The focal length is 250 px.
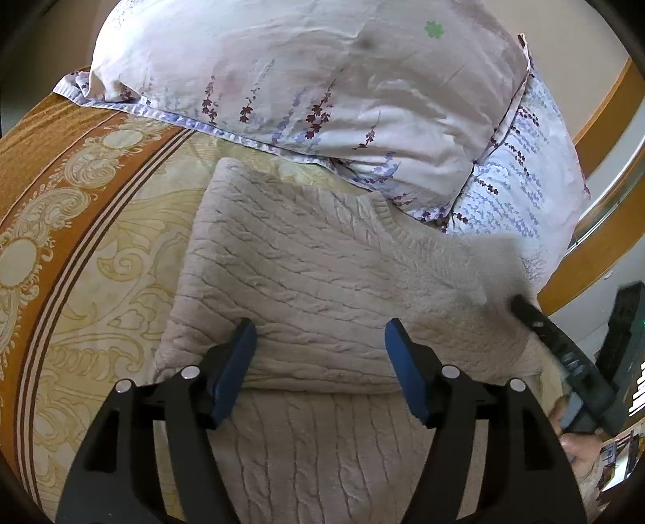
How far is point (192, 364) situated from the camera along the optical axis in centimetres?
8.2

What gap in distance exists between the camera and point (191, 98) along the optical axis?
16.4cm

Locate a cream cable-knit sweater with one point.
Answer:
[315,274]

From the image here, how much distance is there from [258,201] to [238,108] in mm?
105

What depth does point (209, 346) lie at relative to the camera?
92mm

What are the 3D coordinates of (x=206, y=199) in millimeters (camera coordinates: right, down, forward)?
(-72, -40, 139)

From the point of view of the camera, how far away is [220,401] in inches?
2.59

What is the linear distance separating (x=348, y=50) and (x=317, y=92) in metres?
0.049

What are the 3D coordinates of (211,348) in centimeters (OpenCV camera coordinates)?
(-4.3, 3.3, 8.6)

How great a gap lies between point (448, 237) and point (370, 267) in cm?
18.4

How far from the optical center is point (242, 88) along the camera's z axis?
0.164 metres

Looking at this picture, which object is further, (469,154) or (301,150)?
(469,154)

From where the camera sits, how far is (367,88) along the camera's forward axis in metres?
0.183

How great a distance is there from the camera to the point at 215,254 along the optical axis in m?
0.118

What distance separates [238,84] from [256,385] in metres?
0.218

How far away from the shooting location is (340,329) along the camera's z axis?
14.6cm

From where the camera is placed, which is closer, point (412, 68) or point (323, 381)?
point (323, 381)

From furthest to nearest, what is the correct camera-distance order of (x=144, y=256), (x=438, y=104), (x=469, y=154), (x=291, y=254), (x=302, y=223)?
1. (x=469, y=154)
2. (x=438, y=104)
3. (x=302, y=223)
4. (x=291, y=254)
5. (x=144, y=256)
